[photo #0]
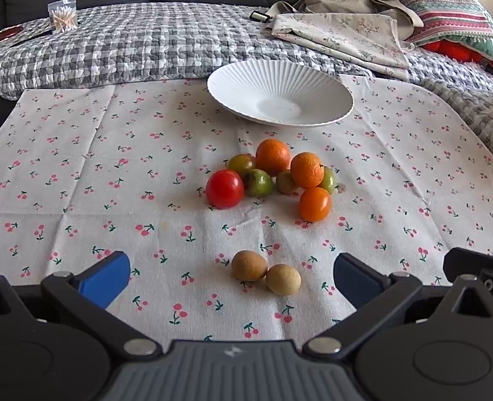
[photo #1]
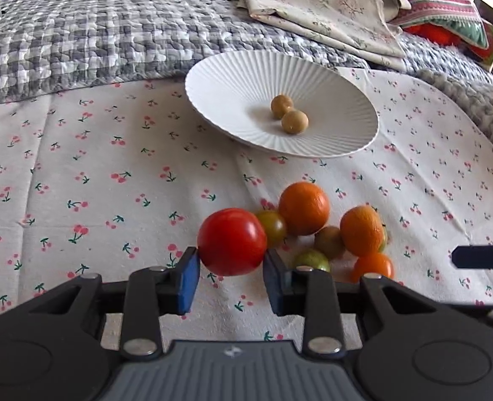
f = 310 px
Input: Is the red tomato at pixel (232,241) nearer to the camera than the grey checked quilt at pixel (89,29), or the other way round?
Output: The red tomato
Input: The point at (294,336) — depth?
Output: 7.6 in
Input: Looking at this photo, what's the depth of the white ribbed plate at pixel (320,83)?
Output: 14.9 in
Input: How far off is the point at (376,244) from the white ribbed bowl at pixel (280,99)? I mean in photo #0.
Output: 11.4 in
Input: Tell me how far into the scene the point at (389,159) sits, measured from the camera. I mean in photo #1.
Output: 13.5 in
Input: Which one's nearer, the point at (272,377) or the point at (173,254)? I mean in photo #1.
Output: The point at (272,377)
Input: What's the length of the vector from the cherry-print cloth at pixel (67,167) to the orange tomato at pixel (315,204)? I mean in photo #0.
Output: 11.4 in
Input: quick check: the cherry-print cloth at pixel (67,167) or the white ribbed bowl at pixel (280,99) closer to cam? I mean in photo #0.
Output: The cherry-print cloth
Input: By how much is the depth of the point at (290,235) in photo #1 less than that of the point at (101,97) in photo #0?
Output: 8.4 in
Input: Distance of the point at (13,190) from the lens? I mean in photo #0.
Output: 11.7 in
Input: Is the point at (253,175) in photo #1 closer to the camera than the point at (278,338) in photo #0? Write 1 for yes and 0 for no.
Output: 0
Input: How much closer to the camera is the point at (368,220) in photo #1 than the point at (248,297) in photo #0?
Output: 1.5 in
